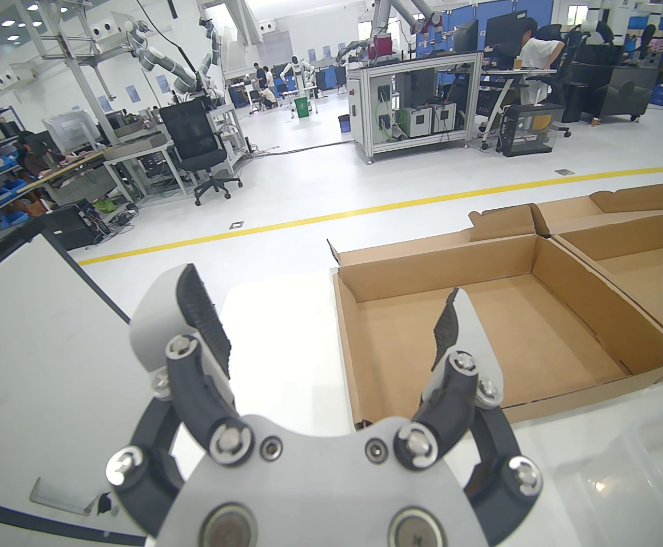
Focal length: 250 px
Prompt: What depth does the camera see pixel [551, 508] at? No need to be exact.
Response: 18 centimeters

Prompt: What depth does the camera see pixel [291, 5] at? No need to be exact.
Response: 468 centimeters

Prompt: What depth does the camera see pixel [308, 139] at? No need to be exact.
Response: 402 centimeters

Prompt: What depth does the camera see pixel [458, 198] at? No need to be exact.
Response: 203 centimeters

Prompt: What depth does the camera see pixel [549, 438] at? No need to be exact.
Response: 22 centimeters

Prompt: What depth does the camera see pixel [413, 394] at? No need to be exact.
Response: 28 centimeters

